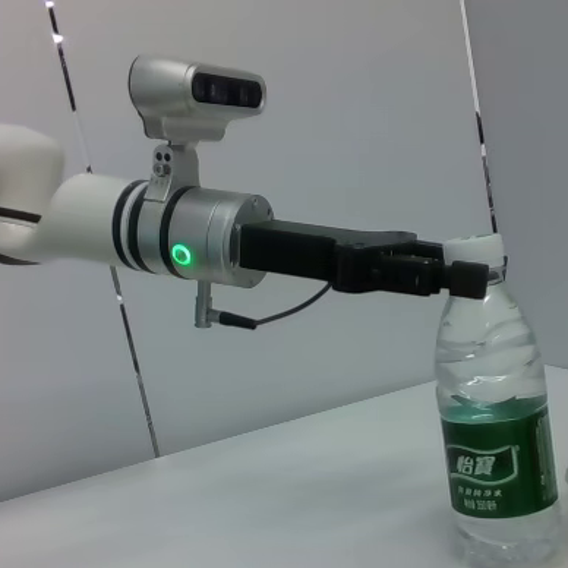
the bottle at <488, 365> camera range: 19 inches
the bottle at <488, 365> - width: 2 inches
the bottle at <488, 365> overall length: 7 inches
